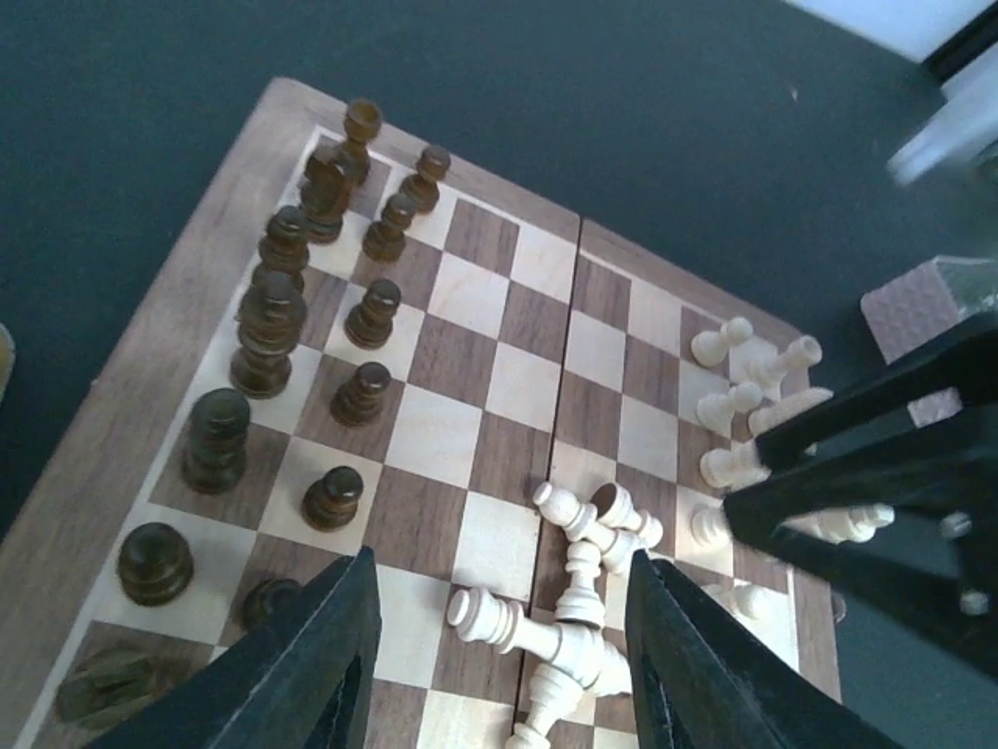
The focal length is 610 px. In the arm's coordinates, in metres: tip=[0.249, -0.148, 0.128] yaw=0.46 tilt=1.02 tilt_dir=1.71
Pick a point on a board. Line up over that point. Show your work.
Board: at (504, 404)
Going straight down, the gripper lands at: (350, 640)
Error right in the picture ≈ 0.046 m
Error up in the picture ≈ 0.082 m
Picture right, in the arm's axes = (cos(yaw), sin(yaw)) = (cos(0.46), sin(0.46)) = (0.896, 0.444)
Picture up, in the arm's axes = (-sin(yaw), cos(yaw)) = (-0.444, 0.896)
Move = error right × picture right + error up × picture up = 0.046 × (0.896, 0.444) + 0.082 × (-0.444, 0.896) = (0.005, 0.094) m
Target = tip + move = (0.249, -0.148) + (0.005, 0.094) = (0.254, -0.054) m
Length of the move = √(0.005² + 0.094²) = 0.094 m
Lined up before the move (within 0.02 m)? 0.094 ≥ 0.02, so no
